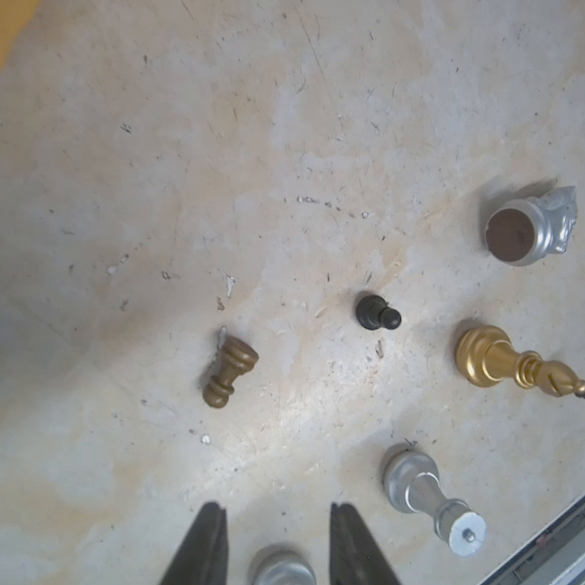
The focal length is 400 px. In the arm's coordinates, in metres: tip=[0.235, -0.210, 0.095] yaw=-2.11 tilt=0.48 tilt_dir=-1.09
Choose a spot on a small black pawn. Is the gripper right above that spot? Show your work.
Small black pawn: at (378, 315)
Where the gripper would land: (216, 401)
Offset right in the picture ~ 0.068 m
Offset up in the picture ~ 0.032 m
Picture right, in the arm's axes = (cos(yaw), sin(yaw)) = (cos(-2.11), sin(-2.11)) = (-0.513, -0.858)
Picture up, in the arm's axes = (-sin(yaw), cos(yaw)) = (0.858, -0.513)
Move = offset right * picture right + offset up * picture up = 0.068 * (-0.513, -0.858) + 0.032 * (0.858, -0.513) = (-0.007, -0.075) m
Goal = tip + move = (0.235, -0.210) + (-0.007, -0.075) = (0.228, -0.285) m
Length of the move = sqrt((-0.007)**2 + (-0.075)**2) = 0.075 m
Lined up (within 0.02 m)? 0.075 >= 0.02, so no
